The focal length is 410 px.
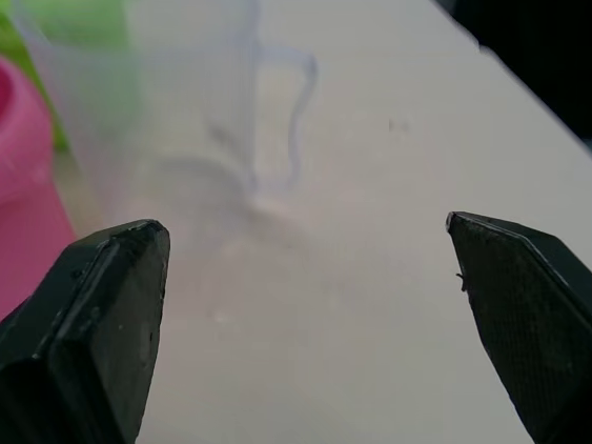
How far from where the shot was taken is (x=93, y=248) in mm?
70

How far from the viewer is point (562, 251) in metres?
0.070

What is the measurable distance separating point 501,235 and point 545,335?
0.78 inches

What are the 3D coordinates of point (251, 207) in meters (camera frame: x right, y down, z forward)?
(-0.023, -0.007, 0.218)

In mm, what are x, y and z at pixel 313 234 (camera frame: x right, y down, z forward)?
(9, 6, 212)

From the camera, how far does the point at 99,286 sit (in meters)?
0.063

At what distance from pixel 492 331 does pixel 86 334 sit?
0.074 metres

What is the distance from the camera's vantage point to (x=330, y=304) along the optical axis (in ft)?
0.596

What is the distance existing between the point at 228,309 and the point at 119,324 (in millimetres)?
115

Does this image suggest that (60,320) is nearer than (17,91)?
Yes

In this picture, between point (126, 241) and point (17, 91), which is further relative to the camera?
point (17, 91)

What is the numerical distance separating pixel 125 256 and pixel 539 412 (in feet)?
0.248

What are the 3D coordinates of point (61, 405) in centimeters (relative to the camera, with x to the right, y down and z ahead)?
(-3.3, 2.6, 5.6)

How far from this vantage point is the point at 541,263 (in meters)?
0.068

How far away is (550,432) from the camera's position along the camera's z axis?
0.216 feet

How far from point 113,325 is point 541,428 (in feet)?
0.235

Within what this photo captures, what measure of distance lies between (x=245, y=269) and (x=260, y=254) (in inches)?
0.46

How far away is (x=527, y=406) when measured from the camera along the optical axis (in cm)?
7.2

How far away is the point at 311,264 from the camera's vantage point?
0.654ft

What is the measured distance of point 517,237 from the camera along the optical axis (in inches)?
2.95
